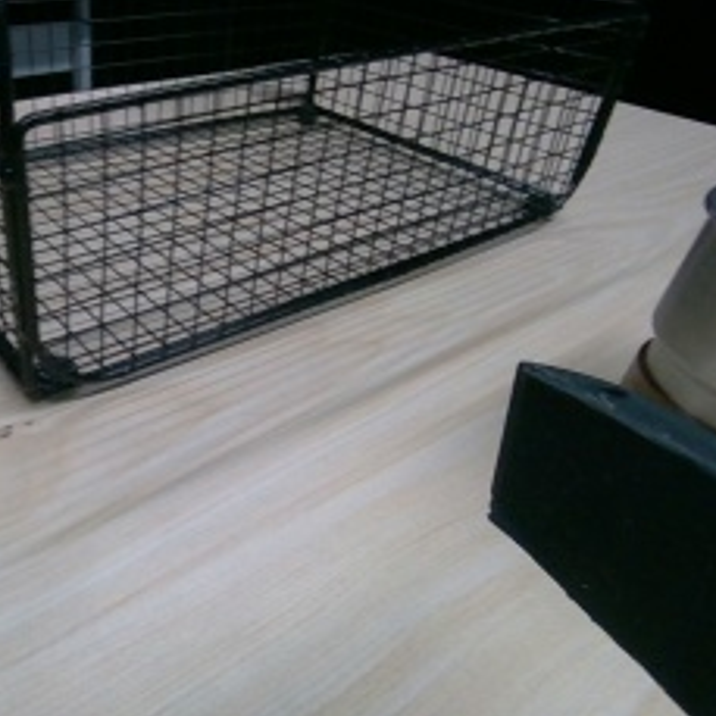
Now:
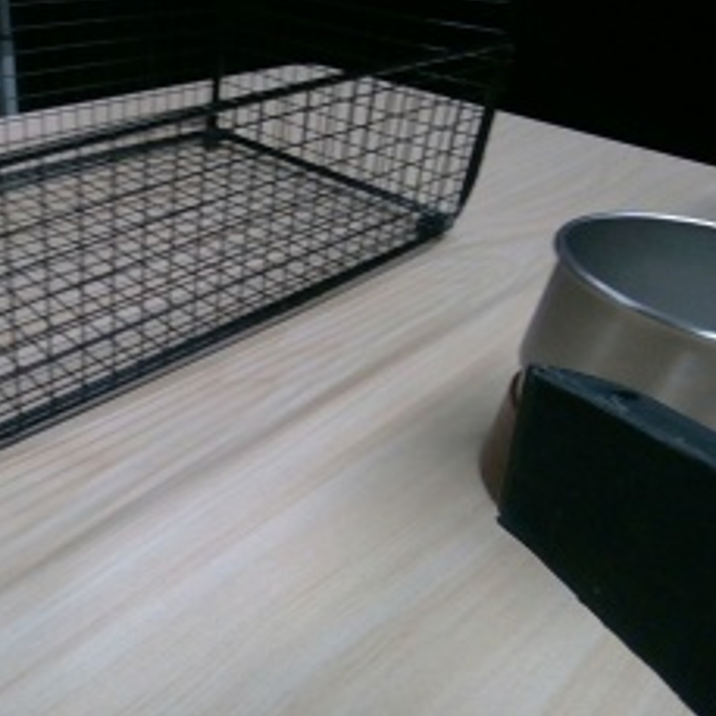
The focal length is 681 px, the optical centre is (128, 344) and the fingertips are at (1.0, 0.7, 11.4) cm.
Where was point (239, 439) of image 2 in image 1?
[347, 394]
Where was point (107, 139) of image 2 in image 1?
[241, 85]
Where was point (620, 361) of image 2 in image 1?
out of view
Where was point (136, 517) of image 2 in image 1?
[247, 458]
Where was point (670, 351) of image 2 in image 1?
out of view
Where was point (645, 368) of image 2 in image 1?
out of view
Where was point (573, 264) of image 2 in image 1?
out of view
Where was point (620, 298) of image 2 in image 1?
out of view
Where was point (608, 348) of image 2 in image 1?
out of view
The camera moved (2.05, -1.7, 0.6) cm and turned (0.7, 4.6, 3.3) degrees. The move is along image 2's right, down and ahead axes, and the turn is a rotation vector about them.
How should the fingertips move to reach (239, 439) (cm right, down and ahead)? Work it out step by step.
Same point in image 1: (347, 394)
Lens distortion: small
Corrected for the turn = (347, 394) rotated by (-0.7, -4.6, -3.3) degrees = (291, 390)
Shift in x = 291 − 239 = 52 px
Pixels from centre = 291 − 128 = 163 px
Depth = (focal length × move right − pixels from centre × move ahead) / shift = (681 × 2.05 − 163 × 0.6) / 52 = (1396.05 − 97.8) / 52 = 1298.25 / 52 = 25.0 cm
Right of the camera = (x − centre x) × depth / focal length = (239 − 128) × 25.0 / 681 = 4.1 cm
Down from the camera = (y − centre y) × depth / focal length = (439 − 344) × 25.0 / 681 = 3.5 cm
From the fingertips = (right, down, depth) − fingertips = (4.1, 3.5, 25.0) − (1.0, 0.7, 11.4) = (3.1, 2.8, 13.6) cm
Between the fingers? no
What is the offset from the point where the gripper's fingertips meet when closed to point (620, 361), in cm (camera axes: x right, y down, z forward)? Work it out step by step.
Same point in image 1: out of view, so can't triangulate
Depth by eye ≈ 16.8 cm
Right of the camera ≈ 12.3 cm
Down from the camera ≈ 0.4 cm
From the fingertips = (right, down, depth) − fingertips = (12.3, 0.4, 16.8) − (1.0, 0.7, 11.4) = (11.3, -0.3, 5.4) cm
Between the fingers? no
